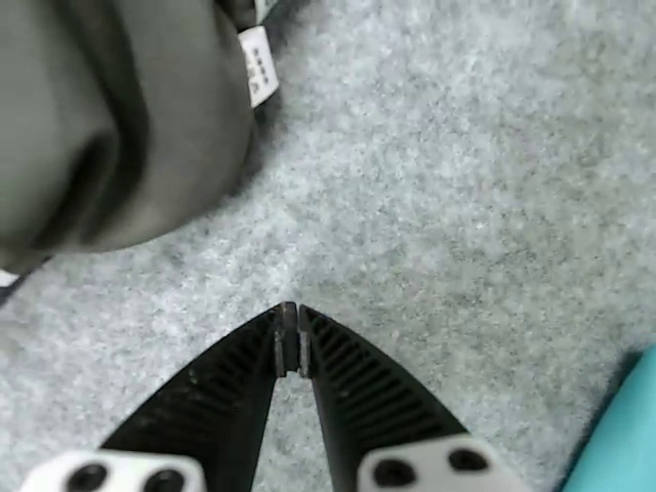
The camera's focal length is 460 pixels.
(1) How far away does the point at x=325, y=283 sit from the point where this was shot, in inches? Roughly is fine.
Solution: 5 in
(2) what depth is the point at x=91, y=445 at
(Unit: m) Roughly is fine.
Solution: 0.14 m
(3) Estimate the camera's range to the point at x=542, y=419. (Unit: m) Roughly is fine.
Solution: 0.14 m
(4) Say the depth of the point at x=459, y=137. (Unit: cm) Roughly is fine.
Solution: 12 cm
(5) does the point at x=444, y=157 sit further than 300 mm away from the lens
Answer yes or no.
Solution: No
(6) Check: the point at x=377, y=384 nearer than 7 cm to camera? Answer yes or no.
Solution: No
